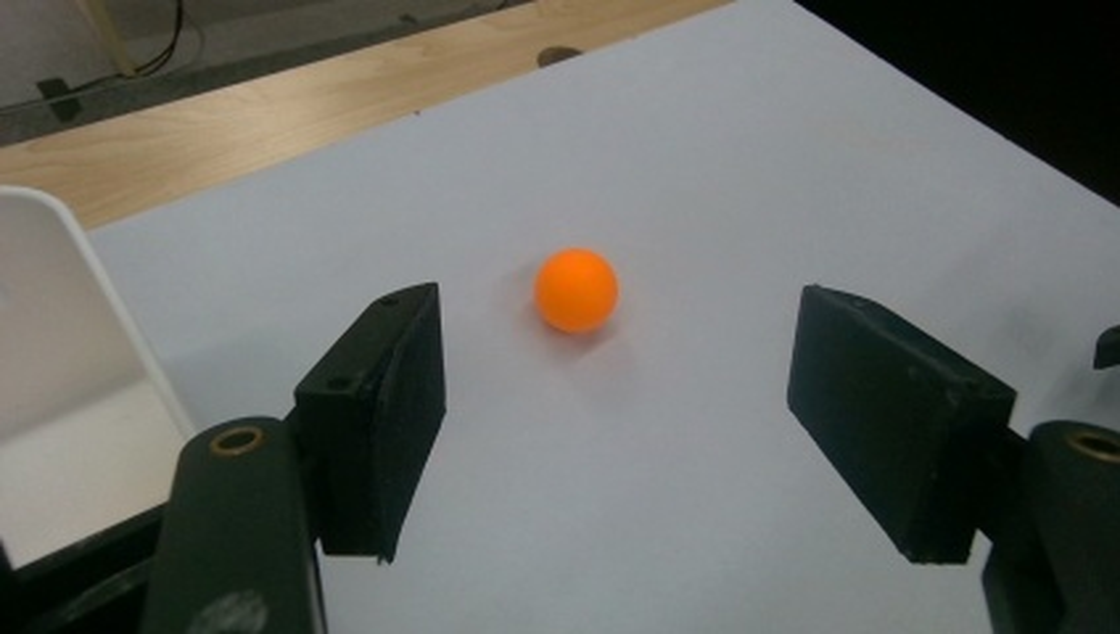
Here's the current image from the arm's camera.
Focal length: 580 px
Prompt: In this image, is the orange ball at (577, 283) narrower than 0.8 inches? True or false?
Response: False.

